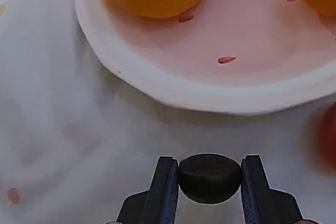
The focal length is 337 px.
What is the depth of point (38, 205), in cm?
16.7
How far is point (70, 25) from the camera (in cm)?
18.9
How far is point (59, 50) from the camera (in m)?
0.187
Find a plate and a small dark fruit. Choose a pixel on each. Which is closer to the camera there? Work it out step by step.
Plate: at (256, 82), depth ≈ 14.5 cm
Small dark fruit: at (210, 177), depth ≈ 11.5 cm
Depths: 11.5 < 14.5
Closer to the camera: small dark fruit
